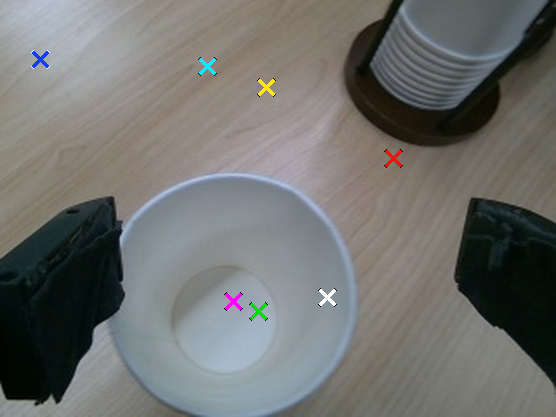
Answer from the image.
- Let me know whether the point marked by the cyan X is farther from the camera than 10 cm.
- Yes
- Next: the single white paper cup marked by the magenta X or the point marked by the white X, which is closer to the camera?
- The point marked by the white X
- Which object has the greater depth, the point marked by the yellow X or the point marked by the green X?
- The point marked by the yellow X
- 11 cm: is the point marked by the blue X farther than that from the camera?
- Yes
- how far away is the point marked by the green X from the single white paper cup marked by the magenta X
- 1.4 cm
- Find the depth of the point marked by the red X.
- 24.9 cm
